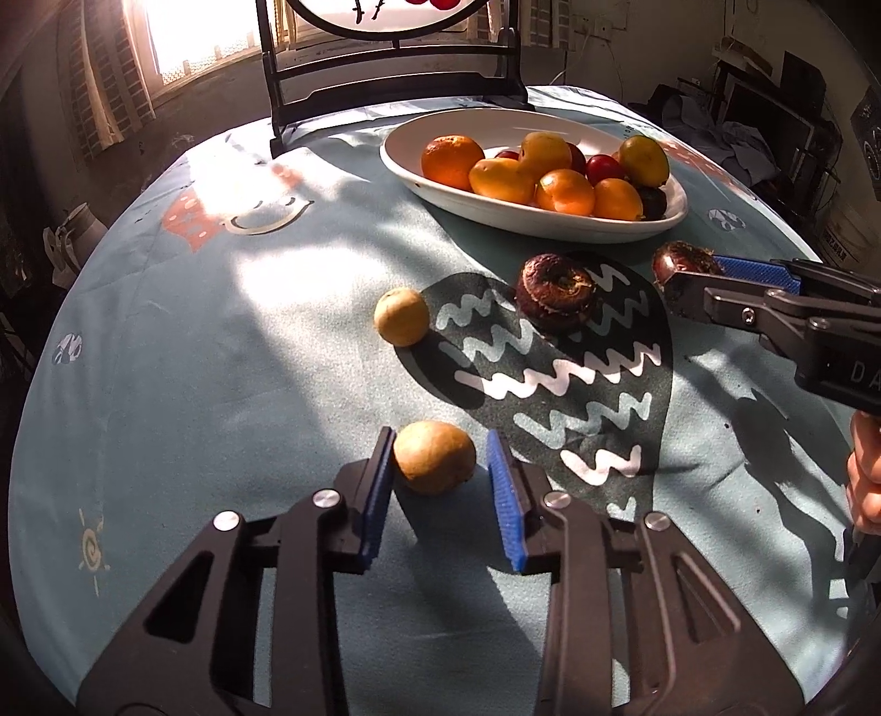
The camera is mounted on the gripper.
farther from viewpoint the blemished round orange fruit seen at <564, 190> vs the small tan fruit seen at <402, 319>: the blemished round orange fruit
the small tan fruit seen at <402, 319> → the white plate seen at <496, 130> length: 28 cm
